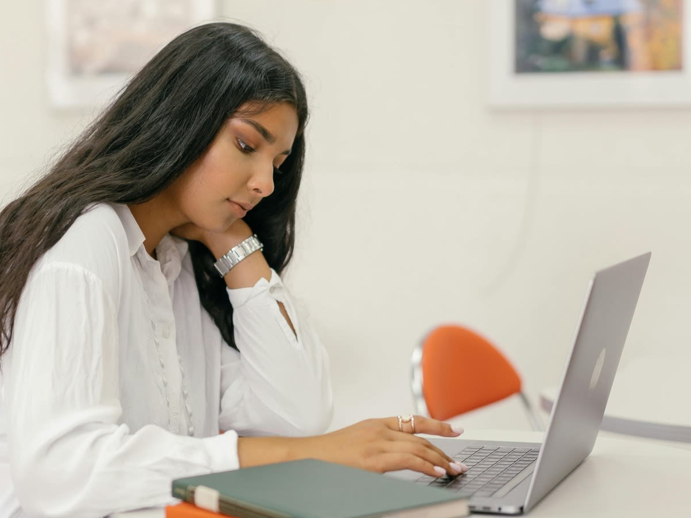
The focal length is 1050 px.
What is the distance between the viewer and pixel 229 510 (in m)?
1.04

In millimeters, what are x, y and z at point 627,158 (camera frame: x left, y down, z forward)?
(-843, -303, 3211)

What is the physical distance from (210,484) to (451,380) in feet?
4.92

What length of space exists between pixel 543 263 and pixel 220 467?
226 centimetres

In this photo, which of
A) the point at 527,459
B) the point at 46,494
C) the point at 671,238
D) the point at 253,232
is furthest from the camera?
the point at 671,238

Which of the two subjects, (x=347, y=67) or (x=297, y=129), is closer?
(x=297, y=129)

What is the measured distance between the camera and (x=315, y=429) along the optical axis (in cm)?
175

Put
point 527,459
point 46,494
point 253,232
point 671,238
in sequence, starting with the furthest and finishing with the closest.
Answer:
point 671,238 → point 253,232 → point 527,459 → point 46,494

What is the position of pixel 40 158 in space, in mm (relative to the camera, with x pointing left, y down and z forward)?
(1193, -393, 4061)

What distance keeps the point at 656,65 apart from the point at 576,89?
0.77 feet

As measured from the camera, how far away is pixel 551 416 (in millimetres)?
1156

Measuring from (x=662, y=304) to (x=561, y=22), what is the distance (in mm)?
905

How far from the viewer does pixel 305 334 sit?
1.79m

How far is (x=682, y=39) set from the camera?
10.2 ft

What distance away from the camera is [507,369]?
2.72 m

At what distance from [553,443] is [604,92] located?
220 cm

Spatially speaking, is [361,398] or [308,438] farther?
[361,398]

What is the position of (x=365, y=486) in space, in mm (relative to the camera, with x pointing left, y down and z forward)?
(-20, 231, 1063)

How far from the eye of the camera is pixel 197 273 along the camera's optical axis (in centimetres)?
179

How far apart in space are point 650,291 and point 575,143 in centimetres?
50

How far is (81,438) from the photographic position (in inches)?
45.9

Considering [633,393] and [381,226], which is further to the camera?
[381,226]

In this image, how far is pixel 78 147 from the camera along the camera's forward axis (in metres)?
1.49
